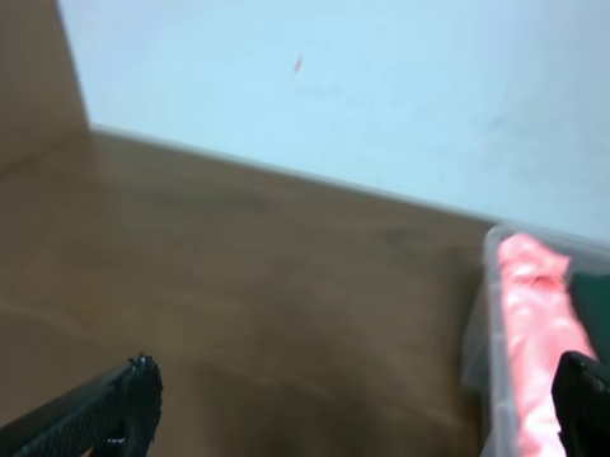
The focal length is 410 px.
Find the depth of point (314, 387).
approx. 37.5 cm

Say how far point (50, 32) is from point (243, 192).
approx. 35.4 cm

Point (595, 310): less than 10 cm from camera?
no

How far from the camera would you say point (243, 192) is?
approx. 61.0 cm

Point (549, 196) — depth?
approx. 55.6 cm

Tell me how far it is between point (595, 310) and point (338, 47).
approx. 42.2 cm

